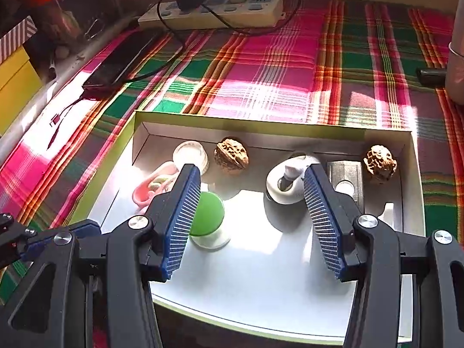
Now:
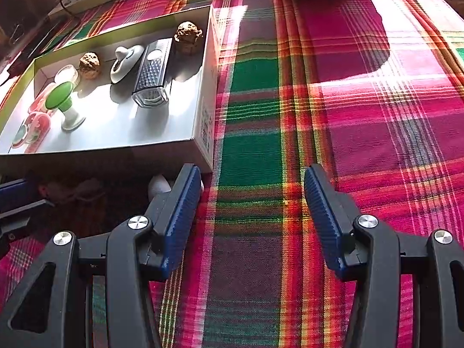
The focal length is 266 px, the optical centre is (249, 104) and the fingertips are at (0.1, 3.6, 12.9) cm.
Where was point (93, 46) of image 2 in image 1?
[234, 129]
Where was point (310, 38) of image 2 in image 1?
out of view
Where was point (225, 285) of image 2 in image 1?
out of view
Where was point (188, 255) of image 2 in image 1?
out of view
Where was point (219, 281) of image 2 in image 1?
out of view
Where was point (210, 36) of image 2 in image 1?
[413, 178]
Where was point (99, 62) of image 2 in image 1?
[247, 158]
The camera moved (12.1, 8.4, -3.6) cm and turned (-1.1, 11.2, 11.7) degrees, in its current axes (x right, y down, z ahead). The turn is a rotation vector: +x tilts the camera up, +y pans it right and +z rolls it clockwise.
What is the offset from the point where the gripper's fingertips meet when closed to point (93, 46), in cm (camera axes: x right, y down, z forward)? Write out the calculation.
Same point in image 1: (234, 129)
Lens distortion: too large to triangulate
Estimated depth ≈ 24.7 cm
Right of the camera ≈ -17.0 cm
Down from the camera ≈ -6.2 cm
From the fingertips = (right, down, depth) - fingertips = (-17.0, -6.2, 24.7) - (0.1, 3.6, 12.9) = (-17.1, -9.8, 11.8) cm
Would the fingertips close on that exact spot? no
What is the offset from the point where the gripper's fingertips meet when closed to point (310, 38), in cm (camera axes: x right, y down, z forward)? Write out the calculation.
Same point in image 1: out of view, so can't triangulate
Estimated depth ≈ 23.0 cm
Right of the camera ≈ 5.5 cm
Down from the camera ≈ -6.0 cm
From the fingertips = (right, down, depth) - fingertips = (5.5, -6.0, 23.0) - (0.1, 3.6, 12.9) = (5.4, -9.6, 10.1) cm
Would the fingertips close on that exact spot? no
